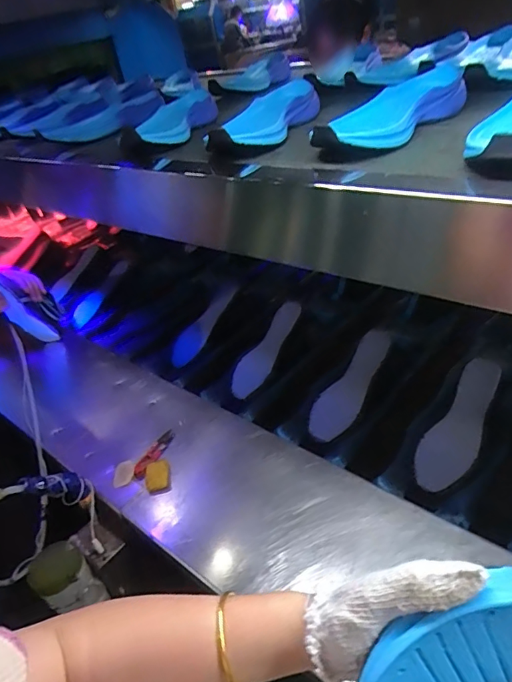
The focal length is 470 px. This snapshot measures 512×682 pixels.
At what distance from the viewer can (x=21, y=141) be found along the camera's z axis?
3.521ft

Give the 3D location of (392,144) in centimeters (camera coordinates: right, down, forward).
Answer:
(14.8, -21.4, 51.6)

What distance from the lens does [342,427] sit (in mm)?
816

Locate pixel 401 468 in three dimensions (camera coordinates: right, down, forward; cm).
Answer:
(22.6, 19.8, 73.7)

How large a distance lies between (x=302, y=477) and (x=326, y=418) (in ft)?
0.501

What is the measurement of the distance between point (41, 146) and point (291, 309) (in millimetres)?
641

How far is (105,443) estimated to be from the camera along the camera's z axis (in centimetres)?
84.8

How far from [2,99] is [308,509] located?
1421mm

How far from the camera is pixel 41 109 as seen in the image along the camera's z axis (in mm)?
1145

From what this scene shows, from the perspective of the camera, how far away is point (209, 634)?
32.8 cm

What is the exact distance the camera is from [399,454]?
0.754 metres

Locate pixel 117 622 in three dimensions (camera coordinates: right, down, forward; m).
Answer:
(-0.100, 0.204, 0.343)

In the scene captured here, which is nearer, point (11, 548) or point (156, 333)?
point (11, 548)

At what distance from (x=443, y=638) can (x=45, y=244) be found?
184.8 centimetres

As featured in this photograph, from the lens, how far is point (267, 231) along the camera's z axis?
0.551 metres

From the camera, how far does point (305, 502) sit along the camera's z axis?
0.665 m

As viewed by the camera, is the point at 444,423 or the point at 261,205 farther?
the point at 444,423

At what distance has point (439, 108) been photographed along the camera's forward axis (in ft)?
1.856

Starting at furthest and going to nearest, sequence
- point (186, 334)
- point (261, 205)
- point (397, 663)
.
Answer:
point (186, 334), point (261, 205), point (397, 663)

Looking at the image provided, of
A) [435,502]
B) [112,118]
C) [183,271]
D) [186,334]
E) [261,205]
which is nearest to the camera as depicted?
[261,205]

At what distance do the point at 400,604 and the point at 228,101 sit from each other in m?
1.059

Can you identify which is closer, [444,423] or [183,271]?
[444,423]

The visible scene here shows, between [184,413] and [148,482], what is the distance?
154 millimetres
